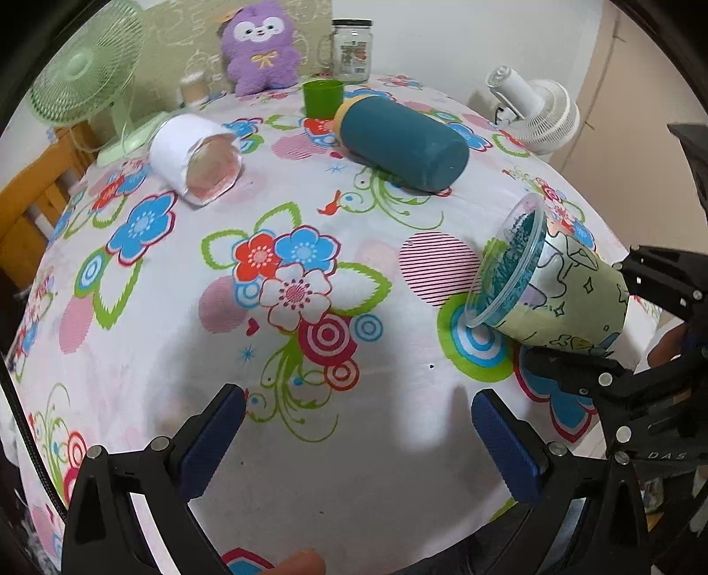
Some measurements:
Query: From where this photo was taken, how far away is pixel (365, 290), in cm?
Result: I'd estimate 15.6cm.
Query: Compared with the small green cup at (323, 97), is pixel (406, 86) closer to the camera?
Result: no
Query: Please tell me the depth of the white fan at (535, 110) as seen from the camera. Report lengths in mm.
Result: 473mm or so.
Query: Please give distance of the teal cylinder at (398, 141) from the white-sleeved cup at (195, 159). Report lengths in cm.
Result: It comes to 15.2cm.
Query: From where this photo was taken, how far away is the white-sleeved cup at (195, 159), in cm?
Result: Its depth is about 15.3cm.
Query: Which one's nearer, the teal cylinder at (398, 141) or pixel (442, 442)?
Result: Pixel (442, 442) is closer.
